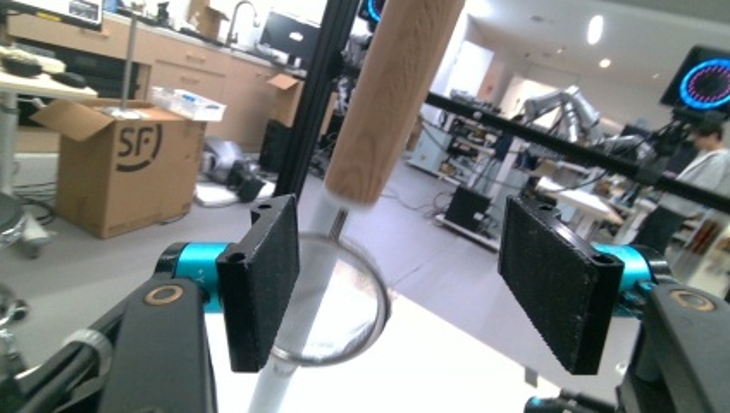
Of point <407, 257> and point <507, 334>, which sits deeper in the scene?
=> Point <407, 257>
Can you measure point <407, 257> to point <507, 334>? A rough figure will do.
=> 0.8m
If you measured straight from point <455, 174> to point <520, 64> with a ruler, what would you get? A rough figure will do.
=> 1.7m
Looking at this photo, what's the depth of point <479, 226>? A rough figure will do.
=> 3.1m
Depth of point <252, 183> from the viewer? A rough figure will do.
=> 2.5m
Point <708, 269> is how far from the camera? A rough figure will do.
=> 4.9m
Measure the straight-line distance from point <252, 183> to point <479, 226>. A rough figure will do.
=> 1.9m
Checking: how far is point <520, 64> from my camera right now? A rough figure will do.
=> 4.9m
